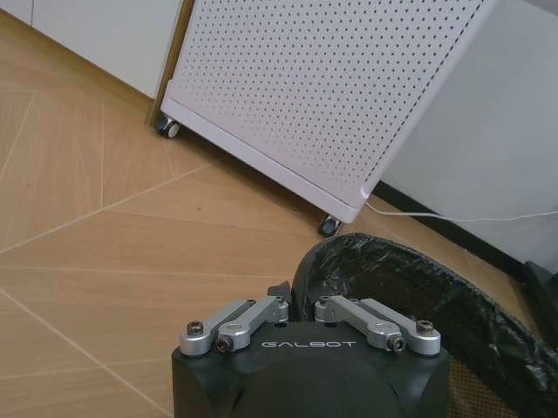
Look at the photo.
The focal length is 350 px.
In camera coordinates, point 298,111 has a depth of 29.4 inches.
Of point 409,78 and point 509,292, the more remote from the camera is point 509,292.
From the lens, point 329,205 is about 31.4 inches away.
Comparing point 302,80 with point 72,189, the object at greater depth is point 302,80.
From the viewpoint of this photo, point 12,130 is 24.9 inches away.
